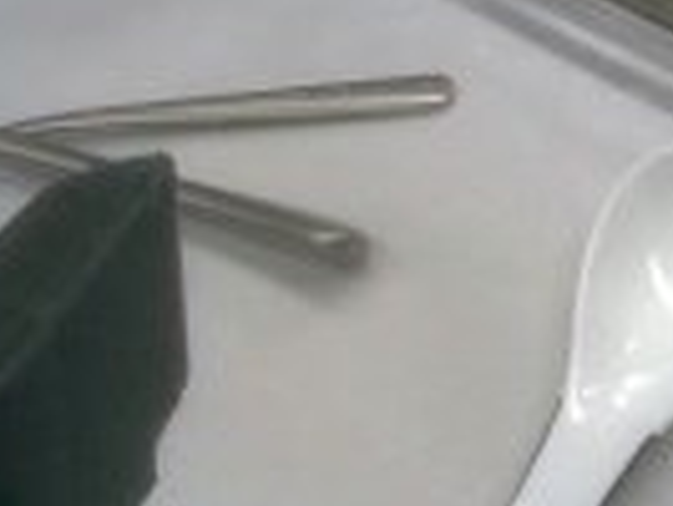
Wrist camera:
- the white spoon at pixel (645, 321) camera depth: 22.5cm
- camera-nearest of pixel (483, 366) and pixel (301, 179): Pixel (483, 366)
- pixel (508, 73) or pixel (543, 483) nearer camera: Pixel (543, 483)
